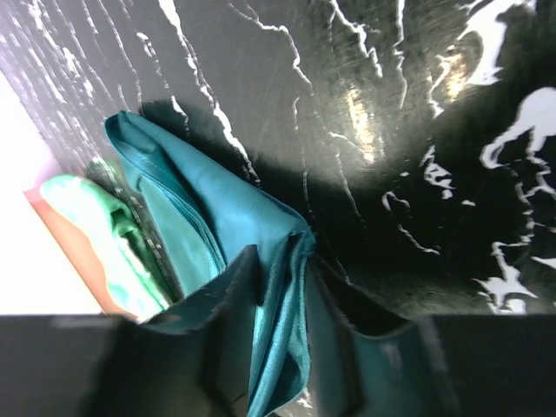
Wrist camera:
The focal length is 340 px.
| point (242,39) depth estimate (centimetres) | 11.4 |
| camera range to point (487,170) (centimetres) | 7.6 |
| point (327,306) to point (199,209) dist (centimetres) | 11.4 |
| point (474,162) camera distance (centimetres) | 7.7 |
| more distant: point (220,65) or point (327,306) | point (220,65) |
